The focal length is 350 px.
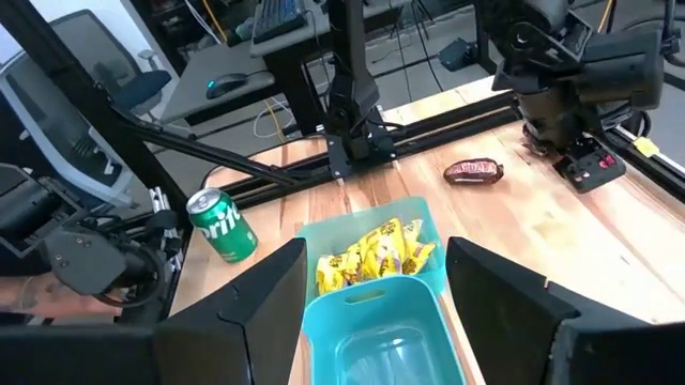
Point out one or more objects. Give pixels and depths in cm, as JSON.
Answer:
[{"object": "green can", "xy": [222, 226], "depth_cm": 51.7}]

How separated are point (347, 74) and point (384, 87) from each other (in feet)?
7.559

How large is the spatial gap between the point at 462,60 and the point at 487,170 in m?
2.358

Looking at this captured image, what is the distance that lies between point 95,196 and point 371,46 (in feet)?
9.046

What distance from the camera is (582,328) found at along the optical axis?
5.6 centimetres

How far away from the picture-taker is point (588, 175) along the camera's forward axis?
0.413 meters

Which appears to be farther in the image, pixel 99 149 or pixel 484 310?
pixel 99 149

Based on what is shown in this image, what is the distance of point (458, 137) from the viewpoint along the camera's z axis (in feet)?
2.123

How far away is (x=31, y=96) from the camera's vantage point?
1.371 meters

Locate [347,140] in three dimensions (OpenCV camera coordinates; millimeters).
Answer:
(-3, -93, 626)

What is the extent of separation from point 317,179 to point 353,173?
0.070m

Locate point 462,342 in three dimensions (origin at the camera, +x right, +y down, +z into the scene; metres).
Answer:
(0.127, 0.168, 0.385)

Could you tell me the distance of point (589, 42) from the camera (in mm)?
348

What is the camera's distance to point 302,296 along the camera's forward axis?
9.4cm

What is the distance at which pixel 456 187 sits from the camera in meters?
0.559

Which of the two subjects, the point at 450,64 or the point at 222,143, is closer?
the point at 450,64

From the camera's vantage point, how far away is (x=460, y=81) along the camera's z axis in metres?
2.442

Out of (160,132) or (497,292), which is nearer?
(497,292)
